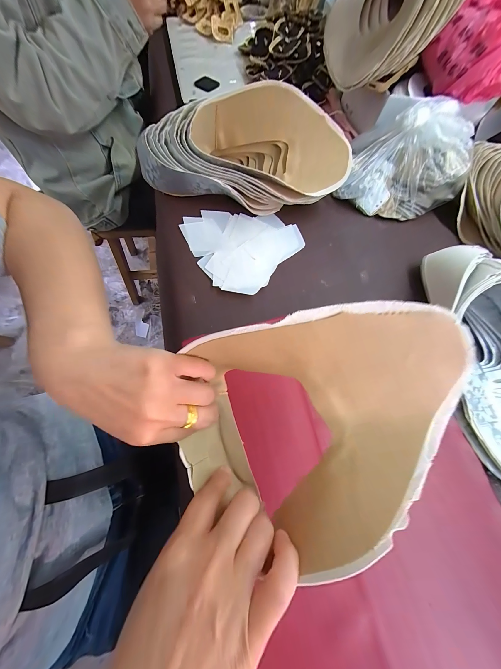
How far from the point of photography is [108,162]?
0.54m

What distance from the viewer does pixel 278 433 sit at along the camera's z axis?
0.788ft

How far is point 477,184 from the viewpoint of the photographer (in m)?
0.39

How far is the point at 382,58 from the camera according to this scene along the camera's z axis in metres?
0.30

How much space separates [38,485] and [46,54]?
65.5 centimetres

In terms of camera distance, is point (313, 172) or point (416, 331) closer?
point (416, 331)

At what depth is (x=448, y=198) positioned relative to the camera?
0.38 metres

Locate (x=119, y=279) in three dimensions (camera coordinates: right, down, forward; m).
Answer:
(-0.679, -0.283, 1.135)

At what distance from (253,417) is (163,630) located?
15.3 centimetres

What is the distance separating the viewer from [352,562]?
0.12 metres

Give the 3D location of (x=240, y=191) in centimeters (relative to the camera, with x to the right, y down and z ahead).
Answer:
(-1.5, -22.5, 34.6)

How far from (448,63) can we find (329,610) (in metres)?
0.77

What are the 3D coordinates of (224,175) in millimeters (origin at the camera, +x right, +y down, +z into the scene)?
(-38, -234, 324)

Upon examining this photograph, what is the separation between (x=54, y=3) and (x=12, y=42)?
129 mm

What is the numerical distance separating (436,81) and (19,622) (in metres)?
0.95

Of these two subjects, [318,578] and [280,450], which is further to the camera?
[280,450]

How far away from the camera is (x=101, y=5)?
0.38m

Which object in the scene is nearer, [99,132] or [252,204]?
[252,204]

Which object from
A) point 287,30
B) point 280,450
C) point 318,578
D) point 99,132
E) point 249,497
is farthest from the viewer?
point 99,132

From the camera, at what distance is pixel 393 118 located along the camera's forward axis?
0.36 meters

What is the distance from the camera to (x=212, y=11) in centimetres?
53.5

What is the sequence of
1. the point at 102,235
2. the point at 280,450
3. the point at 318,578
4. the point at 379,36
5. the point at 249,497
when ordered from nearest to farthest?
the point at 318,578 < the point at 249,497 < the point at 280,450 < the point at 379,36 < the point at 102,235

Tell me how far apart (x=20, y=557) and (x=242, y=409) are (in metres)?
0.25
